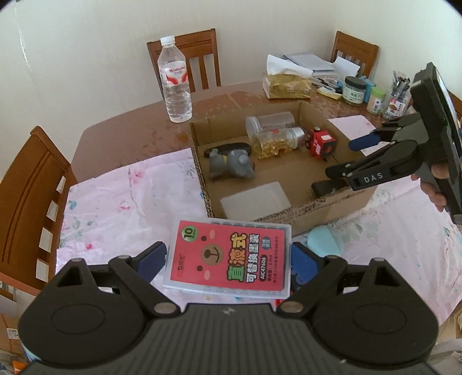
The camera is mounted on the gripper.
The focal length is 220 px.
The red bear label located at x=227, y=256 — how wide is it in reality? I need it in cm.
Maybe 4.2 centimeters.
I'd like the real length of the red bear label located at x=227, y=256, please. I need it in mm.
74 millimeters end to end.
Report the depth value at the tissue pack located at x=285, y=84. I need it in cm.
The tissue pack located at x=285, y=84 sits about 52.3 centimeters away.
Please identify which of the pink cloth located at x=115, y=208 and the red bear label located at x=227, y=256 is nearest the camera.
The red bear label, I think.
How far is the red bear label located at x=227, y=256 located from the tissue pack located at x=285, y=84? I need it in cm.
About 54.0 centimeters.
